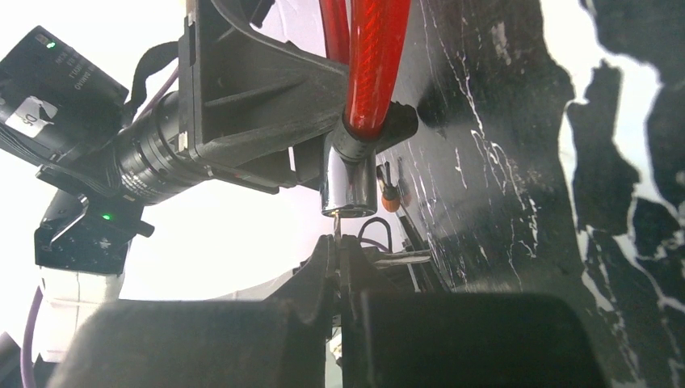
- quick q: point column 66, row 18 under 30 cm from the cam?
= Nope
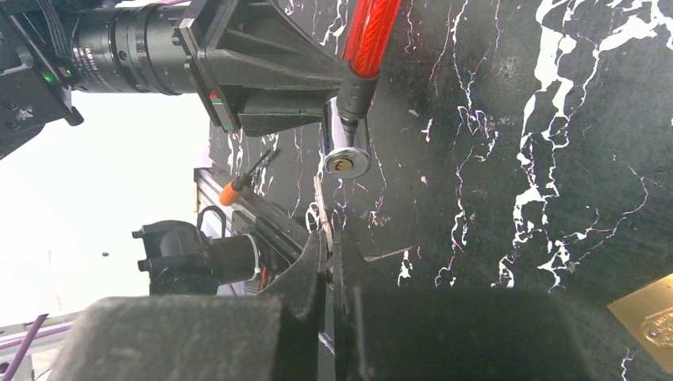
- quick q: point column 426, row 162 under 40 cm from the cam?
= Yep
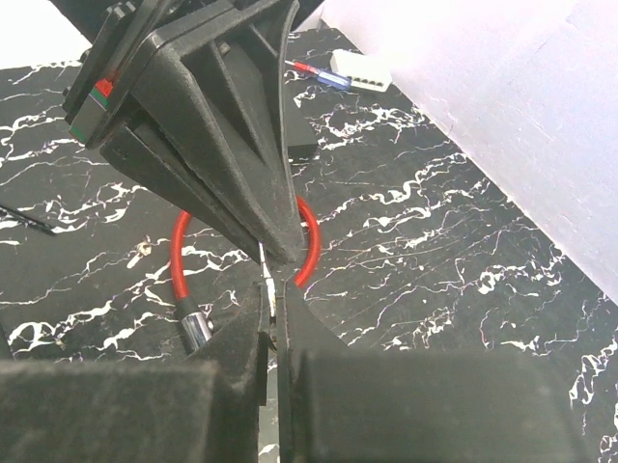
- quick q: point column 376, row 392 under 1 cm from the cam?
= Nope
